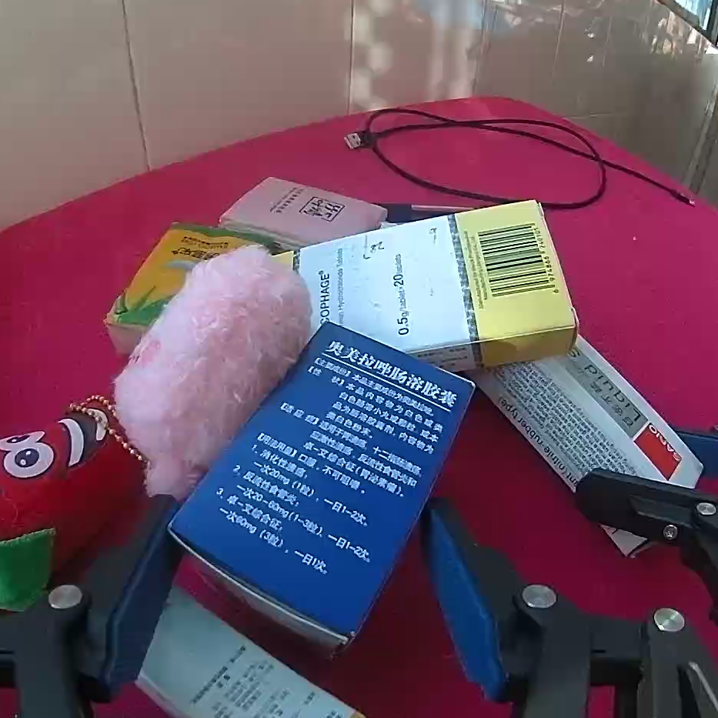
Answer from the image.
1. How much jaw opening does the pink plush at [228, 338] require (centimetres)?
Somewhere near 3.5 centimetres.
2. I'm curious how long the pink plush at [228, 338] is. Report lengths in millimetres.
64 millimetres or so.
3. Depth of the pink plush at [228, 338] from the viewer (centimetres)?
Somewhere near 11.6 centimetres.
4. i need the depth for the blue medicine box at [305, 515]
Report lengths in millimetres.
101 millimetres, roughly.
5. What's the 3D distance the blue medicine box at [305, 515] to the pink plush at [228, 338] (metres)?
approx 0.047 metres
